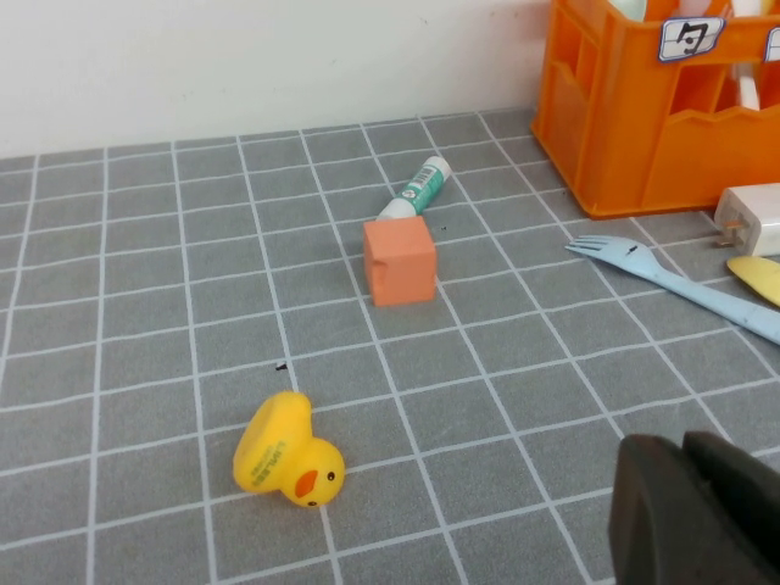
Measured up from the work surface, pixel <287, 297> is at 0.0 centimeters.
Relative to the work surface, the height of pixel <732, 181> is 2.3 centimeters.
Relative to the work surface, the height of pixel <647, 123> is 7.2 centimeters.
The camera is 28.6 centimeters above the work surface.
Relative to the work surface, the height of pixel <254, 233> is 0.0 centimeters.
